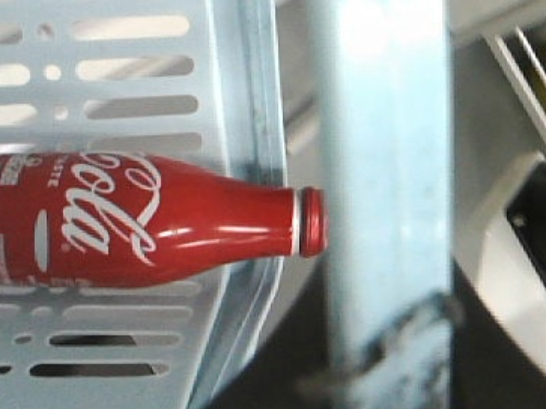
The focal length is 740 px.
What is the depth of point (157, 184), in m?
0.267
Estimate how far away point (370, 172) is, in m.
0.073
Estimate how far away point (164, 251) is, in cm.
25.6
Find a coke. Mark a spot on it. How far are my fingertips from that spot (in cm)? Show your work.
Where the fingertips would meet: at (385, 296), depth ≈ 12.0 cm
Coke: at (101, 217), depth ≈ 26.2 cm
Ahead = object depth - fingertip depth = 26.2 - 12.0 = 14.2 cm
Right of the fingertips ≈ -9.9 cm
Down from the fingertips ≈ 0.7 cm
Total distance = √(ahead² + right² + down²) = √(14.2² + (-9.9)² + 0.7²) = 17.3 cm
